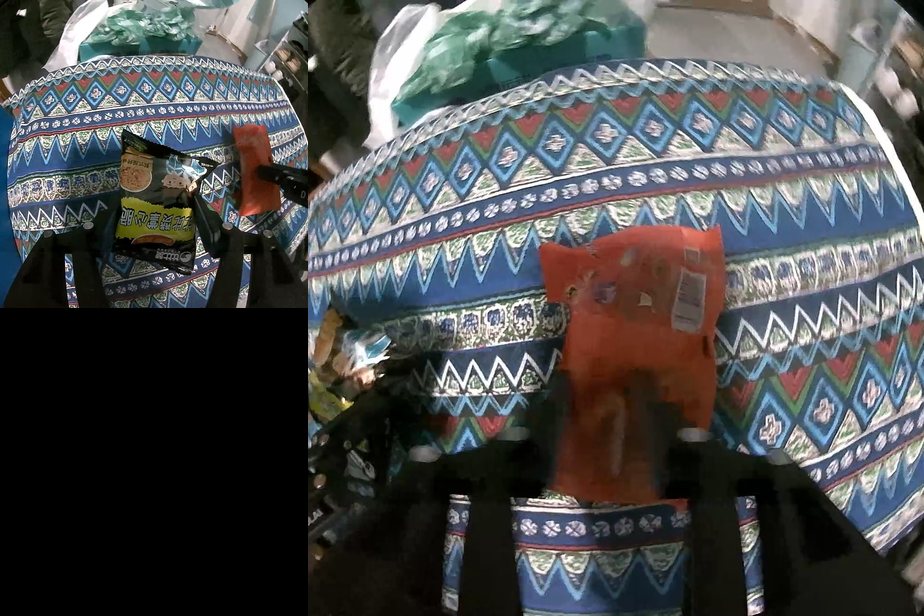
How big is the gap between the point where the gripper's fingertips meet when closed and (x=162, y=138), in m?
0.077

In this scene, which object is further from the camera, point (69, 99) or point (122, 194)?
point (69, 99)

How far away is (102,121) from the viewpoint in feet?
0.550

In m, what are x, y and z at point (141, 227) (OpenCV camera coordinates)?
(-0.009, 0.049, 0.087)

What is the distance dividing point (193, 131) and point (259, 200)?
0.431ft

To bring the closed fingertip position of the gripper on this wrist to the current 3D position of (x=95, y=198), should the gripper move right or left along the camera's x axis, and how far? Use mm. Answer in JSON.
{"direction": "left", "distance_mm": 63}

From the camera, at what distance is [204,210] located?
88 millimetres

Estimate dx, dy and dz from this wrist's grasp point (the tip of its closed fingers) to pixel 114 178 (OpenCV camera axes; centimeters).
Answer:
(-4.5, -1.4, 2.1)

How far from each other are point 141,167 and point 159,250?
2.44 inches

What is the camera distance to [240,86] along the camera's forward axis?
0.785ft

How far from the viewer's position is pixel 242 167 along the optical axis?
0.168 metres

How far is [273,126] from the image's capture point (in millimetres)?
226

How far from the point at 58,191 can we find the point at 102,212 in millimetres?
77

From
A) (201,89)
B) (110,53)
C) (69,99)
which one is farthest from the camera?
(110,53)

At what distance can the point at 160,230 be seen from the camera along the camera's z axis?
0.287ft

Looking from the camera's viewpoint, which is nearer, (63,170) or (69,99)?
(63,170)

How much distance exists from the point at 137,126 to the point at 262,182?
0.178 meters

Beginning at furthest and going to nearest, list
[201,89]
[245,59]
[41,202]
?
[245,59], [201,89], [41,202]

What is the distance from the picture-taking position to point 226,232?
0.066 m

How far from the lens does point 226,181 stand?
175mm

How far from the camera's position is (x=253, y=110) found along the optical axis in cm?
23.1

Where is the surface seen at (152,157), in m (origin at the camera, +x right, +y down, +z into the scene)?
(-0.001, 0.003, 0.108)

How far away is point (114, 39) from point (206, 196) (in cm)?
33.6

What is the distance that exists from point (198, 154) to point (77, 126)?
0.156m

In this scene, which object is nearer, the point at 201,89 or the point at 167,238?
the point at 167,238

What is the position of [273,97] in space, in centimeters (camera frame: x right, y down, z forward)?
(29.3, -14.4, 24.6)

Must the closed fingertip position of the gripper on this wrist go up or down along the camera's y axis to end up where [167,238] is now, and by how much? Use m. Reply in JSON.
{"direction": "down", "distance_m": 0.018}
